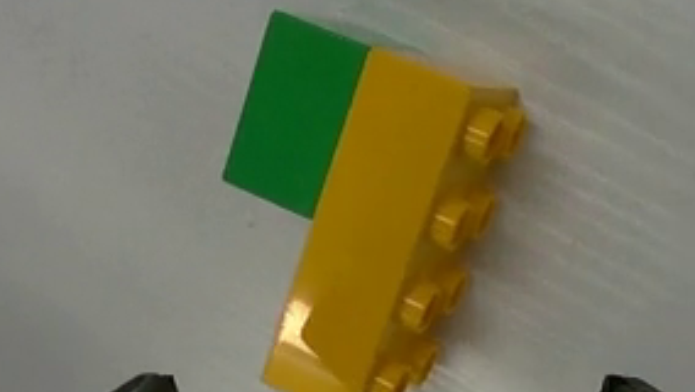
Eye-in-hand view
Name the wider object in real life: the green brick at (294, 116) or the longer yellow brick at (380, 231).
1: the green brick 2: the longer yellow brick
2: the longer yellow brick
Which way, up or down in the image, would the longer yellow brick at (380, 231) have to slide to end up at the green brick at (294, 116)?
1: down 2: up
2: up
